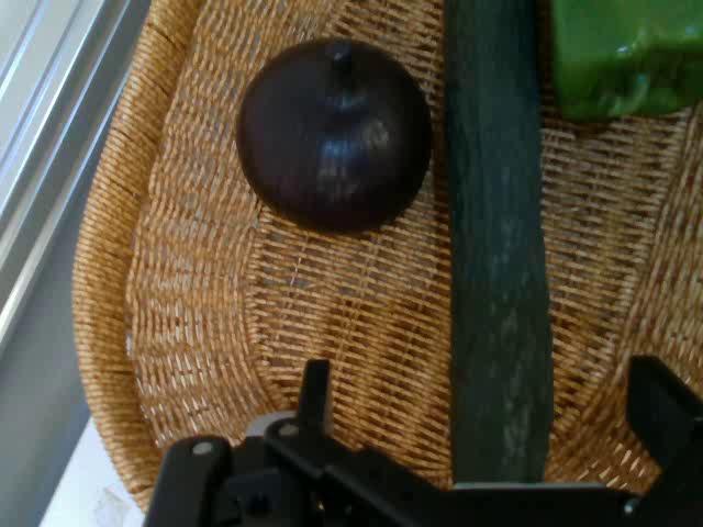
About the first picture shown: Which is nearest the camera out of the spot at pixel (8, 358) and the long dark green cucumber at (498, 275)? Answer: The long dark green cucumber at (498, 275) is the nearer one.
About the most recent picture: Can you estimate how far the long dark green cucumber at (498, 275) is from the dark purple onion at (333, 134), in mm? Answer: My estimate is 80 mm.
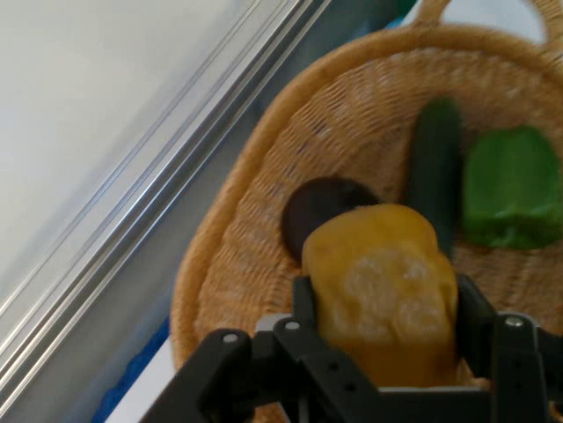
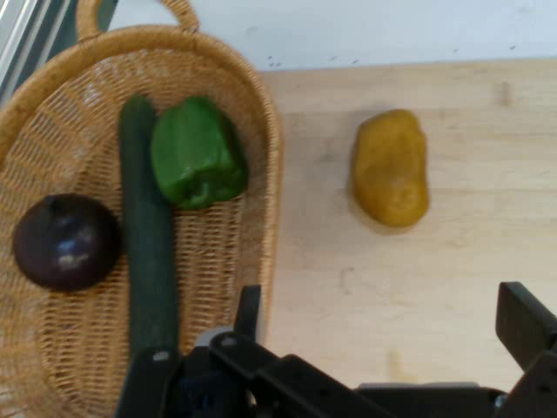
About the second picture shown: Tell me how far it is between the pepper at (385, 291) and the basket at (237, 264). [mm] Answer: Straight line: 274 mm.
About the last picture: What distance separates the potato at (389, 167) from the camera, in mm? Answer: Somewhere near 388 mm.
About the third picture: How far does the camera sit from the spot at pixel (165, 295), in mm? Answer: Somewhere near 385 mm.
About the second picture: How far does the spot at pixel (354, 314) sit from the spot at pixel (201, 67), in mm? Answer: Just about 480 mm.
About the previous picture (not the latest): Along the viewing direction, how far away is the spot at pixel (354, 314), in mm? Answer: It's roughly 160 mm from the lens.
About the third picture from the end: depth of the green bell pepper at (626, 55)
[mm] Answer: About 232 mm.
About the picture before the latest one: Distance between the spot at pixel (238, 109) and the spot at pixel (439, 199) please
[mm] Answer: Roughly 290 mm in a straight line.
